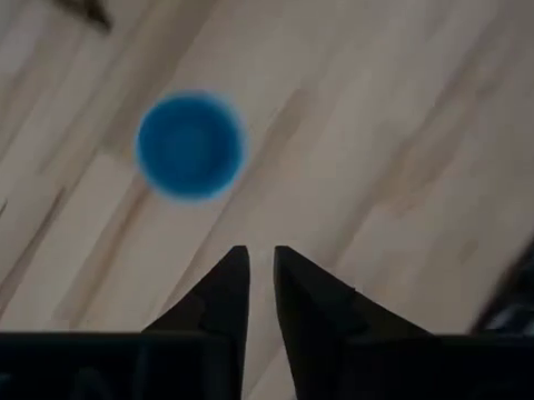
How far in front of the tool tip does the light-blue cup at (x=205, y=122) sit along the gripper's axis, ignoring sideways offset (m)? about 0.196 m
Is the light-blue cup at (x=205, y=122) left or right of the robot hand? left
